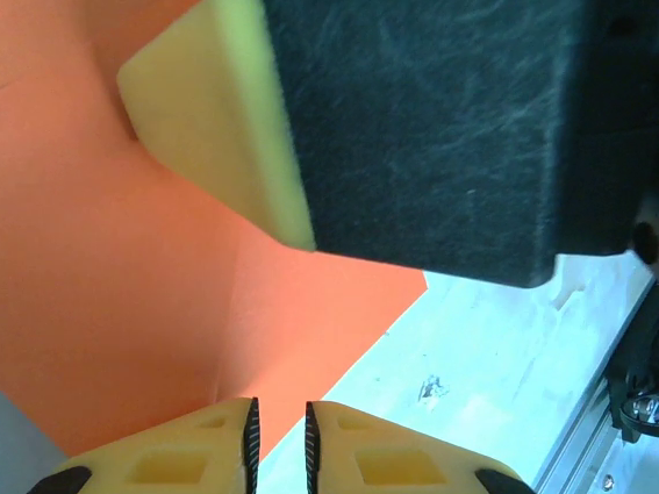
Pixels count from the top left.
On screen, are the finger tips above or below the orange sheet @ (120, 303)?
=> below
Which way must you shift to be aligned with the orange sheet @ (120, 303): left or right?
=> left
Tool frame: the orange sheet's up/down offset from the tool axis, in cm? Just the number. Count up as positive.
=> +2.6
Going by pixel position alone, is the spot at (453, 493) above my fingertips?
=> no
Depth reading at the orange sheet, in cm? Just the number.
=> 8.6
